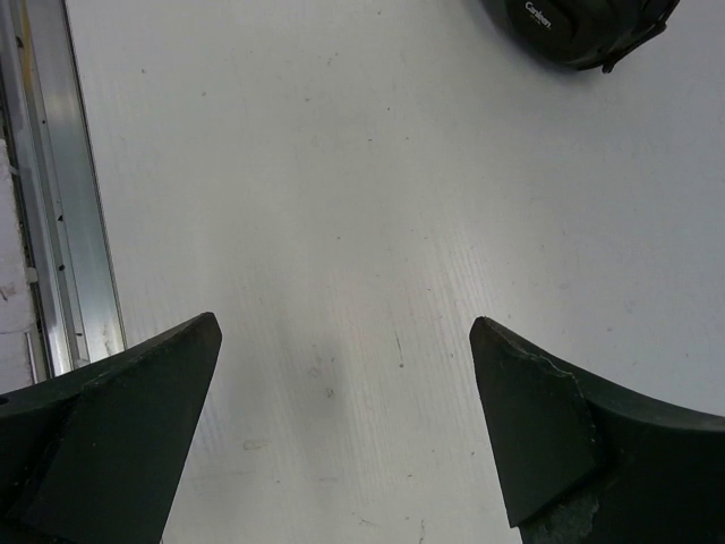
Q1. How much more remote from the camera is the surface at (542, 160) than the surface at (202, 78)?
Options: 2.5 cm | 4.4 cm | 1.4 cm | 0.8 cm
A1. 4.4 cm

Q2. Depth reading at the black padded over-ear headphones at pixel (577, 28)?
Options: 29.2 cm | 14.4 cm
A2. 29.2 cm

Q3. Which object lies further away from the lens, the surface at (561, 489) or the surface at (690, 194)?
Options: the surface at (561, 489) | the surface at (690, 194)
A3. the surface at (690, 194)

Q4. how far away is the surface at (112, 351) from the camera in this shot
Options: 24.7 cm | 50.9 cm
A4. 24.7 cm

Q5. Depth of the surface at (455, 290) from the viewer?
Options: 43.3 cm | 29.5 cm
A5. 29.5 cm

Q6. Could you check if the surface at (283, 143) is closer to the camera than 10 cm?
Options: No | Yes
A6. No

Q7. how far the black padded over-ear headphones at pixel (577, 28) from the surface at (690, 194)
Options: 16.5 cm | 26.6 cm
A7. 16.5 cm

